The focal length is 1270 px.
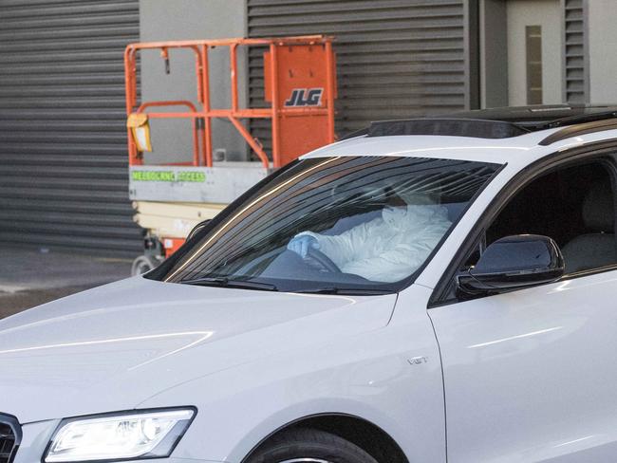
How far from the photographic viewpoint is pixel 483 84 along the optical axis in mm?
11211

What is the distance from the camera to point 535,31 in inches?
440

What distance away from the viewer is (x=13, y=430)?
375 centimetres

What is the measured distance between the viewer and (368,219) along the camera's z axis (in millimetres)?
4883

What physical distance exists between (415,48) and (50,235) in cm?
542

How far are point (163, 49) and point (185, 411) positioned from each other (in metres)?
8.08

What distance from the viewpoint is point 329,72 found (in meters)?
11.1

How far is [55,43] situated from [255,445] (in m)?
11.4

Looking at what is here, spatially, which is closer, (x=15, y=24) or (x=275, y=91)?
(x=275, y=91)

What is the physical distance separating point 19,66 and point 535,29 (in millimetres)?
6611

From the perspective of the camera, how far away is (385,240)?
473 centimetres

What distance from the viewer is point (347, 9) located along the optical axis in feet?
39.1

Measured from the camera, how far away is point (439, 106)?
11492 mm

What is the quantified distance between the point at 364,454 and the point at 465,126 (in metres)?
1.54

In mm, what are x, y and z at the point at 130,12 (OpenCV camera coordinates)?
(-1928, -2370, 13758)

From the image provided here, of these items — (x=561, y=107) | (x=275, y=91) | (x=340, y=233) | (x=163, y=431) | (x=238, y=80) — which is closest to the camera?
(x=163, y=431)

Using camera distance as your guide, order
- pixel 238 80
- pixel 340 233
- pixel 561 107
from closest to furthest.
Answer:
pixel 340 233 < pixel 561 107 < pixel 238 80

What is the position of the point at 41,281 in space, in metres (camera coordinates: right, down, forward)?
(-2.61, 0.49, 12.41)

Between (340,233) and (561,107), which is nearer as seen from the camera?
(340,233)

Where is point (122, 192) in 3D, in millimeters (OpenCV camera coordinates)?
(-2052, -436, 14047)

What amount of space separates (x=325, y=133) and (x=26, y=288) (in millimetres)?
3201

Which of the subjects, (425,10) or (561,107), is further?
(425,10)

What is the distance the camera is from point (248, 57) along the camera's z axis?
500 inches
